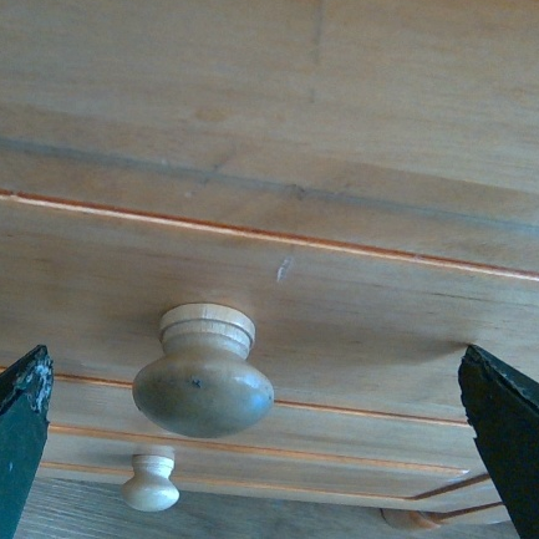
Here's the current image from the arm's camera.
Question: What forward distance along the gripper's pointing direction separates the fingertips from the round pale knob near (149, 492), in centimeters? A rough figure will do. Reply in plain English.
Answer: Along the gripper's pointing direction, the round pale knob near (149, 492) lies ahead of the fingertips by 5 centimeters.

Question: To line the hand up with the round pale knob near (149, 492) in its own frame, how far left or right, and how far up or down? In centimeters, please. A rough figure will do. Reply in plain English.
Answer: To line the gripper up with the round pale knob near (149, 492) in its own frame, it should move 3 centimeters left and 12 centimeters down.

